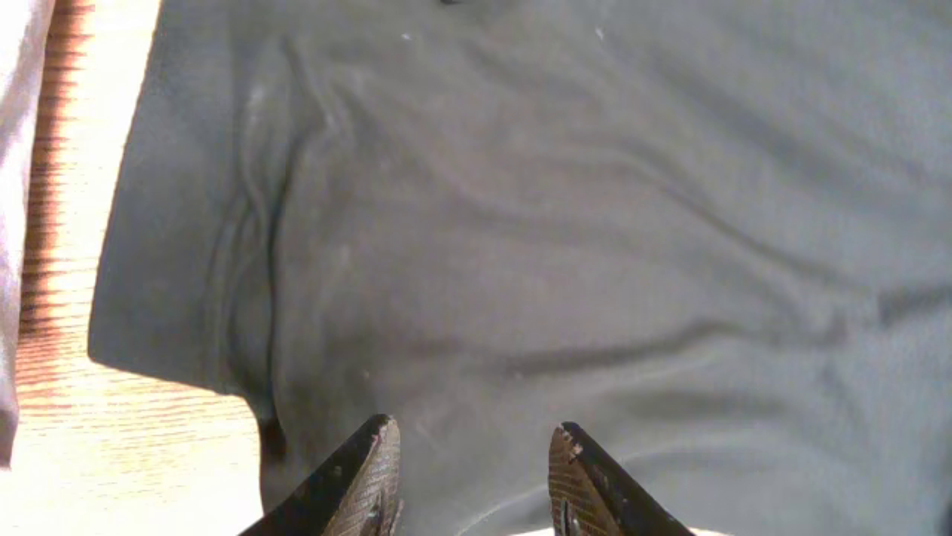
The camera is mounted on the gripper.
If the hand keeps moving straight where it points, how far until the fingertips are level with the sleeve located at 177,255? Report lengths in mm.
Approx. 147 millimetres.
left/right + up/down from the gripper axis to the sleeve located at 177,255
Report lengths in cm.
14.9 centimetres to the left, then 2.7 centimetres down.
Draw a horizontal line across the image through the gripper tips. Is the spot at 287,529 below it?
Yes.
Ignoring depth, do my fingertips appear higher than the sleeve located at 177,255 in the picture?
No.
